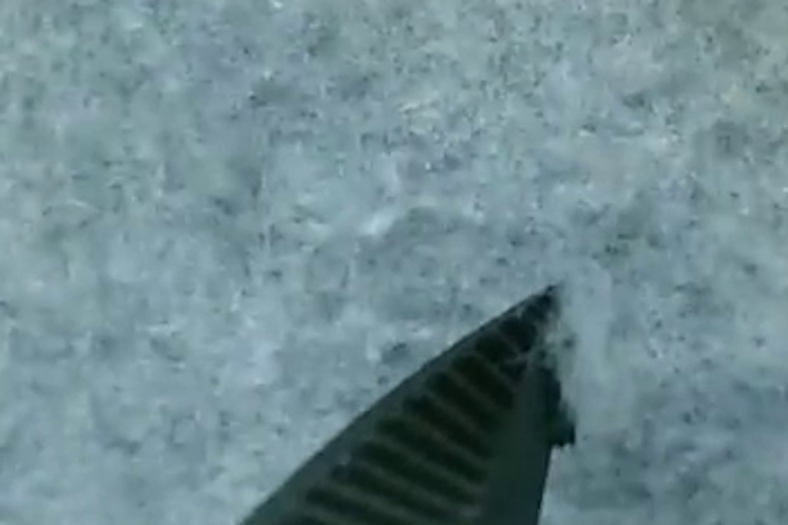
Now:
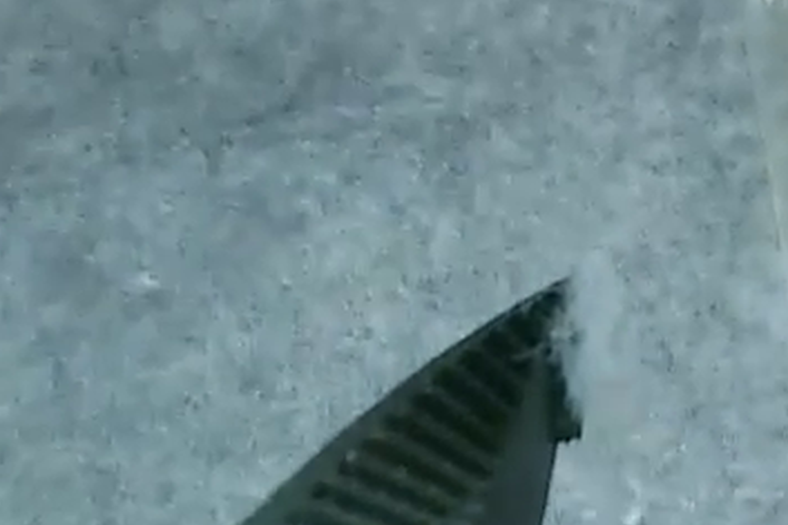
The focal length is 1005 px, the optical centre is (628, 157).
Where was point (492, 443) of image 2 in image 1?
on the gripper
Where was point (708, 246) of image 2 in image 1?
out of view
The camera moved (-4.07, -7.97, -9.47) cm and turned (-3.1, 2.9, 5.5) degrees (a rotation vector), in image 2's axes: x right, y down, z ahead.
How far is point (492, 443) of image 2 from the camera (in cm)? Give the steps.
In image 1: it moves with the camera, so can't triangulate
Estimated depth ≈ 10.3 cm
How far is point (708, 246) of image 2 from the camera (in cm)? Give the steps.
In image 1: out of view, so can't triangulate
Estimated depth ≈ 22.8 cm
